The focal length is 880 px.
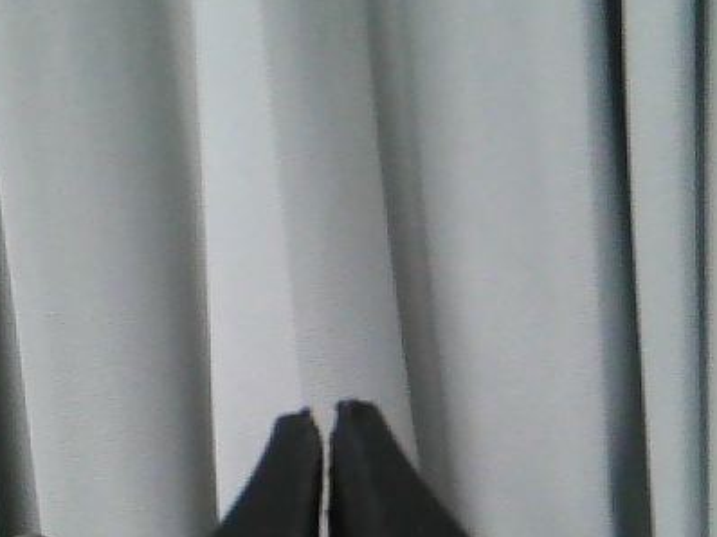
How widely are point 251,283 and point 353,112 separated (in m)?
0.102

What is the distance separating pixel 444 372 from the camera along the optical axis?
456 mm

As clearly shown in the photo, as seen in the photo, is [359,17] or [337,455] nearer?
[337,455]

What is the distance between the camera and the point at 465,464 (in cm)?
47.1

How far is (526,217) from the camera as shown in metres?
0.427

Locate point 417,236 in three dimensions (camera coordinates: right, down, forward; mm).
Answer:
(29, -16, 438)

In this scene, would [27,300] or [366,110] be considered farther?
[27,300]

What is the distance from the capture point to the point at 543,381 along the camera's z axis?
0.445 m

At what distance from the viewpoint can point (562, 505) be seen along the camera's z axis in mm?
461

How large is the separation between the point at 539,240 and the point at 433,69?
0.096 meters

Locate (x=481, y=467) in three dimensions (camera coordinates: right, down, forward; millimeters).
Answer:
(64, 103, 471)

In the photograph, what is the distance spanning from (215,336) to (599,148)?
213 mm

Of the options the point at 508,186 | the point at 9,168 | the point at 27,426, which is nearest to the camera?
the point at 508,186

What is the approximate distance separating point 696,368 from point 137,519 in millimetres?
314

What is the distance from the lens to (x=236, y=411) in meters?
0.470

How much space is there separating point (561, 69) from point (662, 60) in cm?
4.3

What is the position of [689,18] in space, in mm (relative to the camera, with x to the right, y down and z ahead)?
(137, -104, 374)

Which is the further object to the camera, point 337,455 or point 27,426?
point 27,426

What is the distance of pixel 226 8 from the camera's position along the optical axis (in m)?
0.416

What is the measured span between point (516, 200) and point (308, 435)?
34.0 centimetres

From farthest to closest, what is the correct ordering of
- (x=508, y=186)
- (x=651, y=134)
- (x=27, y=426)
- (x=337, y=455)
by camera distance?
(x=27, y=426)
(x=508, y=186)
(x=651, y=134)
(x=337, y=455)

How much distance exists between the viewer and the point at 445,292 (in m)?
0.447

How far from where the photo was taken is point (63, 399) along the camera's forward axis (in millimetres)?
505
